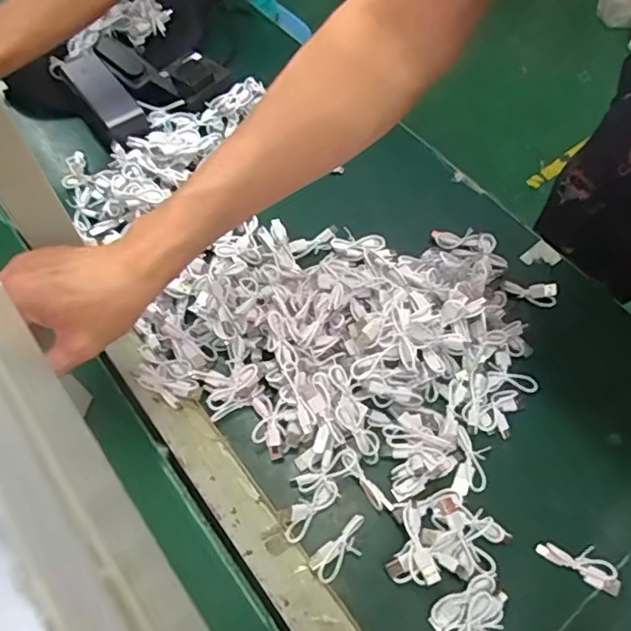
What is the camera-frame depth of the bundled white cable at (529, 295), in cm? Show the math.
Opposite edges: (501, 288), (558, 291)
Real size parallel to the image plane: about 5.9 cm
Size in pixels = sqrt((558 - 501)^2 + (291 - 288)^2) = 57 px
Focal length: about 570 px
Depth = focal length * real size / size in pixels = 570 * 5.9 / 57 = 59.0 cm
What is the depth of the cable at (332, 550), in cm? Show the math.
Opposite edges: (309, 569), (364, 518)
Real size parallel to the image plane: about 6.1 cm
Size in pixels = sqrt((364 - 309)^2 + (569 - 518)^2) = 75 px
Depth = focal length * real size / size in pixels = 570 * 6.1 / 75 = 46.4 cm
